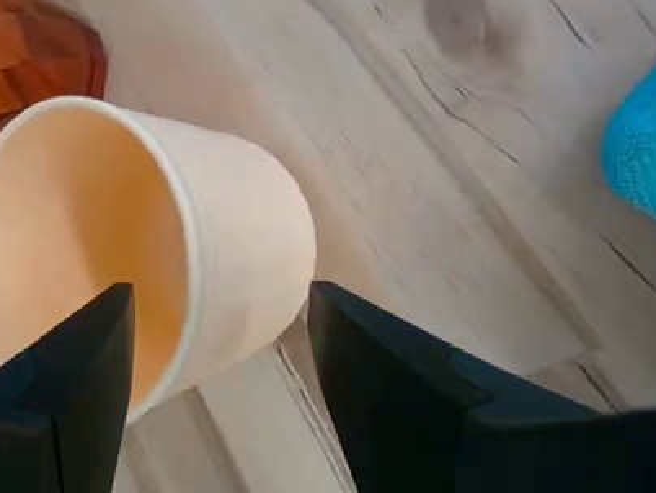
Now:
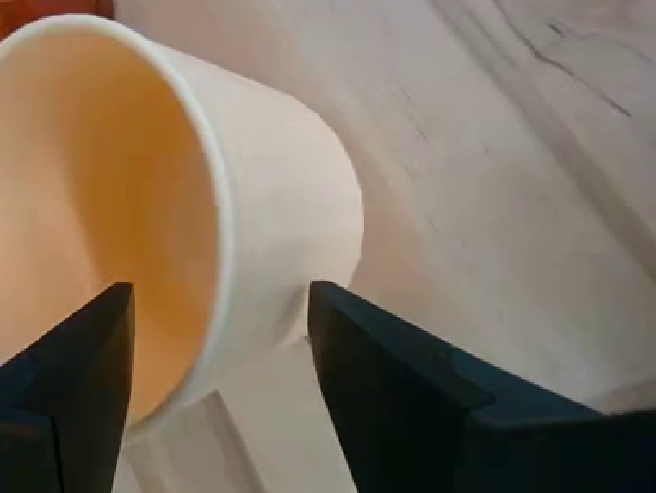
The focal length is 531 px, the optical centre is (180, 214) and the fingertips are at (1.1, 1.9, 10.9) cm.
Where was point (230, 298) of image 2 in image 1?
[199, 311]
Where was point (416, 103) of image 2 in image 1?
[357, 149]
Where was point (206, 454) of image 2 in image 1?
[188, 443]
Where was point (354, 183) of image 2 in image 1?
[307, 213]
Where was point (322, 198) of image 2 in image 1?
[278, 225]
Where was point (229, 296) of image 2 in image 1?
[198, 310]
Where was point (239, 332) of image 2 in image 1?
[210, 338]
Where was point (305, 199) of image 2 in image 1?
[262, 229]
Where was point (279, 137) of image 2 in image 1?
[240, 182]
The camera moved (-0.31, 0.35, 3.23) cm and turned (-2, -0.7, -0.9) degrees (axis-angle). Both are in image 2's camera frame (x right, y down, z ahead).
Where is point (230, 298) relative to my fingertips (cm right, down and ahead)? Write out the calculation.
In image 1: (199, 311)
Lens distortion: small
With the camera's turn undone = (199, 311) rotated by (2, 0.7, 0.9) degrees = (204, 292)
Disparity in x = 204 − 230 = -26 px
Pixels from centre = 204 − 180 = 24 px
Depth = (focal length × move right − pixels from centre × move ahead) ÷ disparity = (531 × (-0.31) − 24 × 3.23) ÷ (-26) = (-164.61 − 77.52) ÷ (-26) = -242.13 ÷ (-26) = 9.3 cm
Right of the camera = (x − centre x) × depth ÷ focal length = (230 − 180) × 9.3 ÷ 531 = 0.9 cm
Down from the camera = (y − centre y) × depth ÷ focal length = (298 − 214) × 9.3 ÷ 531 = 1.5 cm
Offset = (right, down, depth) − fingertips = (0.9, 1.5, 9.3) − (1.1, 1.9, 10.9) = (-0.2, -0.4, -1.6) cm
Between the fingers? yes
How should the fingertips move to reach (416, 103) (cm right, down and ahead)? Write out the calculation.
In image 1: (357, 149)
Lens distortion: small
With the camera's turn undone = (357, 149) rotated by (2, 0.7, 0.9) degrees = (366, 133)
Disparity in x = 366 − 416 = -50 px
Pixels from centre = 366 − 180 = 186 px
Depth = (focal length × move right − pixels from centre × move ahead) ÷ disparity = (531 × (-0.31) − 186 × 3.23) ÷ (-50) = (-164.61 − 600.78) ÷ (-50) = -765.39 ÷ (-50) = 15.3 cm
Right of the camera = (x − centre x) × depth ÷ focal length = (416 − 180) × 15.3 ÷ 531 = 6.8 cm
Down from the camera = (y − centre y) × depth ÷ focal length = (103 − 214) × 15.3 ÷ 531 = -3.2 cm
Offset = (right, down, depth) − fingertips = (6.8, -3.2, 15.3) − (1.1, 1.9, 10.9) = (5.7, -5.1, 4.4) cm
Between the fingers? no
